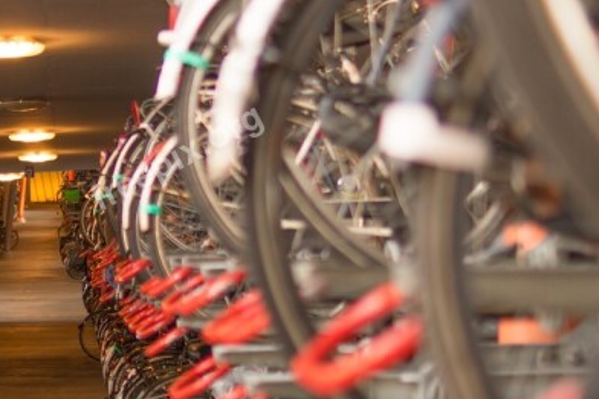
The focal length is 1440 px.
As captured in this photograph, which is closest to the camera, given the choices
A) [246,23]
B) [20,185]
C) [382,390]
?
[246,23]

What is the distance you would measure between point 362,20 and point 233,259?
22.7 inches

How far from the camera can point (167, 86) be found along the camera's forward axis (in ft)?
10.0

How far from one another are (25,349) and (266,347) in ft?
52.1

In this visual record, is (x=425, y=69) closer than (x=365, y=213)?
Yes

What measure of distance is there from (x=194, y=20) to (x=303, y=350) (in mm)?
876

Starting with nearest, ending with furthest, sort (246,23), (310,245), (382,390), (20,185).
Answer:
(246,23)
(382,390)
(310,245)
(20,185)

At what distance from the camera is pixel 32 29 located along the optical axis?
12.8 m

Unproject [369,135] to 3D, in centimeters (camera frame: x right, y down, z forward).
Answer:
(10, -10, 219)

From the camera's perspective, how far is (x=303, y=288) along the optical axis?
205 cm

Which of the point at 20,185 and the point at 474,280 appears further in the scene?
the point at 20,185

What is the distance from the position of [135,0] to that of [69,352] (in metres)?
7.03

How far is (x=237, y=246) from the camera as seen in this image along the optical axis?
2868mm

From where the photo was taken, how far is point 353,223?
3.06 m

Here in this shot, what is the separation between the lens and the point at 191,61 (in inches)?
110

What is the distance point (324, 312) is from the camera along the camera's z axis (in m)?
2.56

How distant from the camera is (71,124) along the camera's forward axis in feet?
73.7

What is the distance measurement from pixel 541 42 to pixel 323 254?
1.92 m

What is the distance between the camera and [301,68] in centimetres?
193

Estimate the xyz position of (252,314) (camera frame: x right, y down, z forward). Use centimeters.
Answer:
(-7, 18, 227)

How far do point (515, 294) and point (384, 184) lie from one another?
64.0 inches

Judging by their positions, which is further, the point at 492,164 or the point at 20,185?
the point at 20,185

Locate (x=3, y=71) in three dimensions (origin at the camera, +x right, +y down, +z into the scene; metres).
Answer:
(-3.21, -1.39, 15.53)
